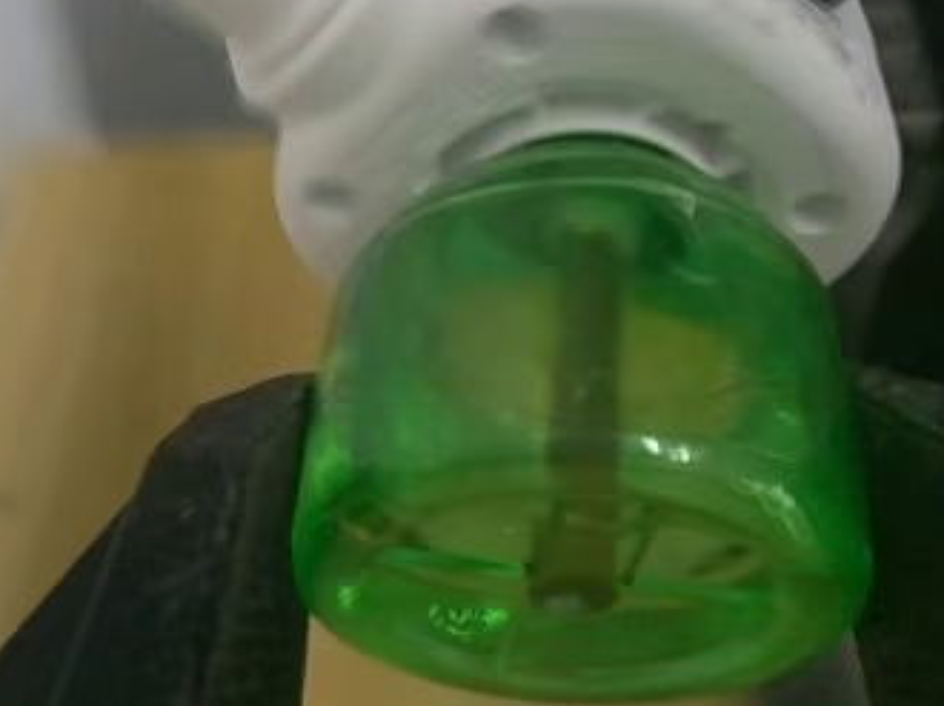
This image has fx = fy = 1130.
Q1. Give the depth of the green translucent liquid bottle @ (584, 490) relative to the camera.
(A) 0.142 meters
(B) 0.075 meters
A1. B

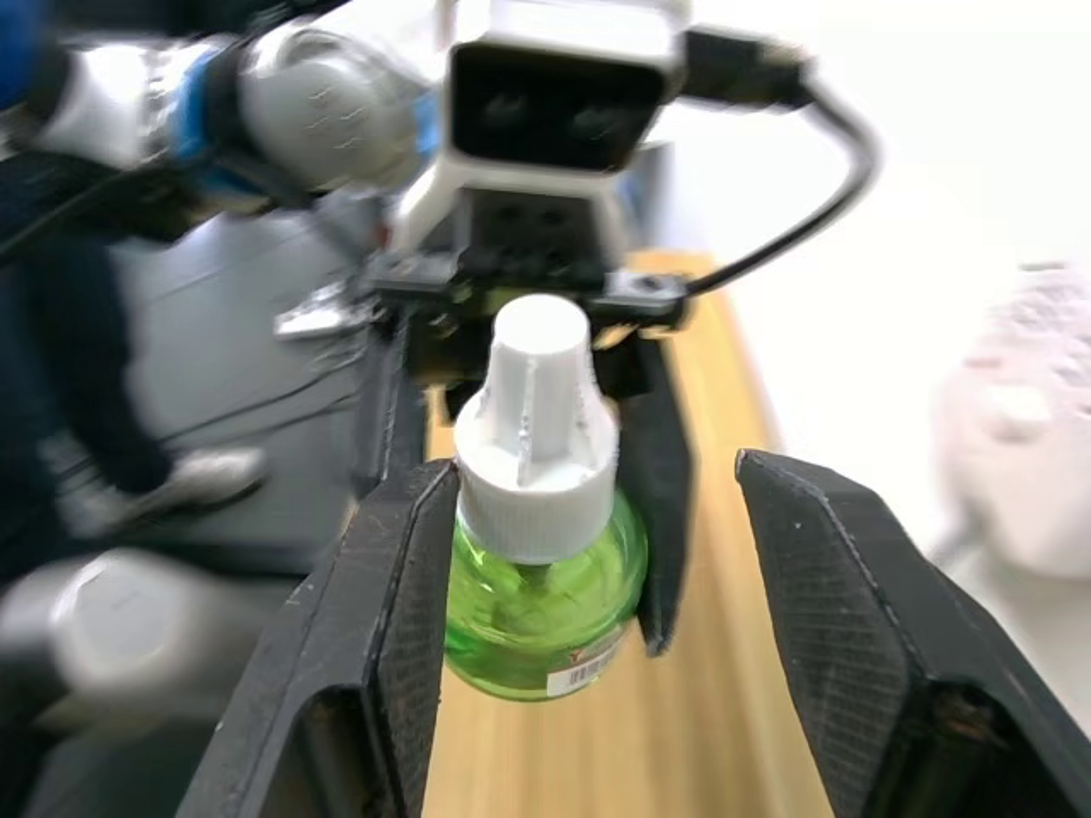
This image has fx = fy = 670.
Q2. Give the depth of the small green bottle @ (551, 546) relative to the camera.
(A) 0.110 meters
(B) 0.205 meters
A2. A

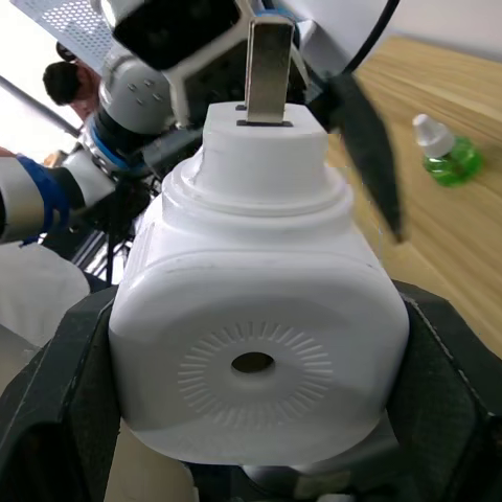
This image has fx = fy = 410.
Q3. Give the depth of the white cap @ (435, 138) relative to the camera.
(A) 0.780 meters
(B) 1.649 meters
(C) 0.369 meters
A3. C

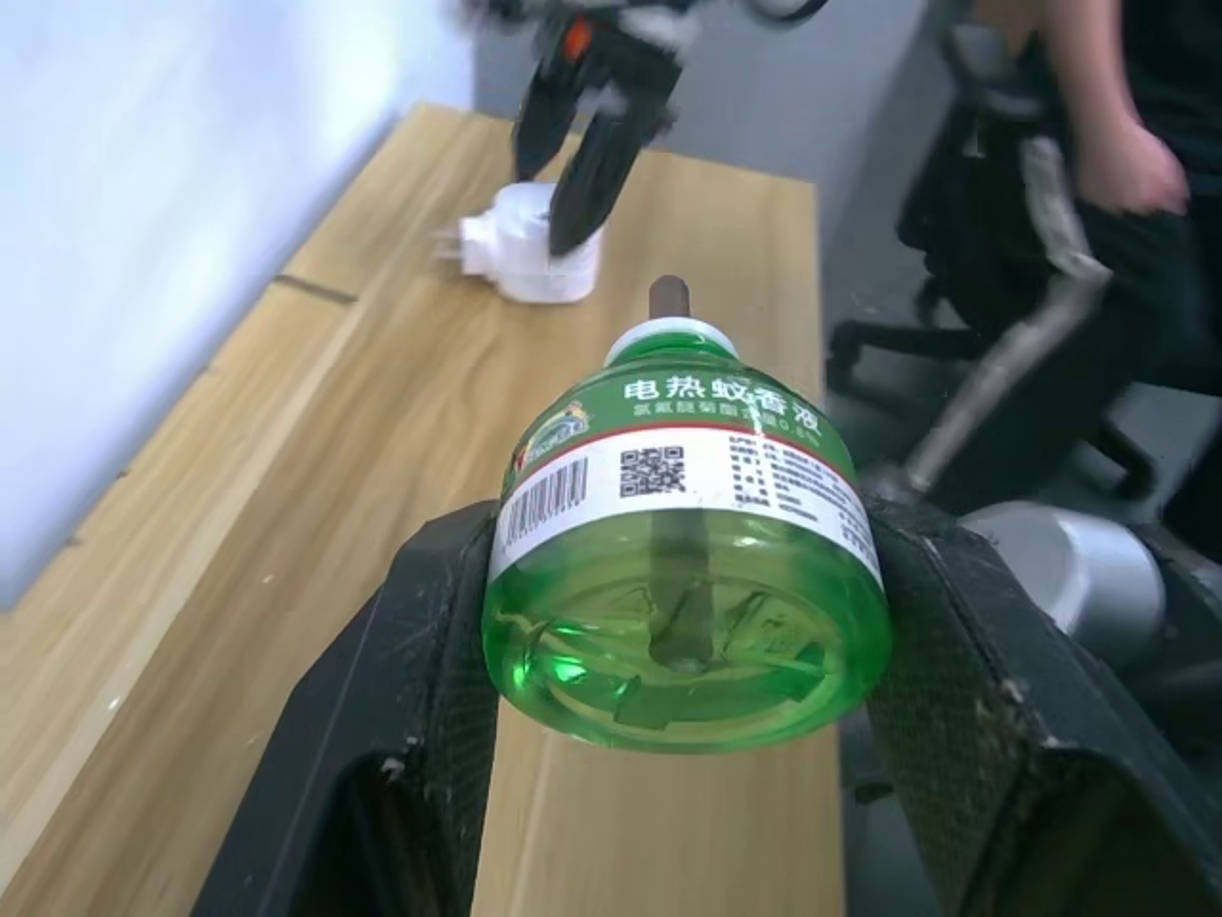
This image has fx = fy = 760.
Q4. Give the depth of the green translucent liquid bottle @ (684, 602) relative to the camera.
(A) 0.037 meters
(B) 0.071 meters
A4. B

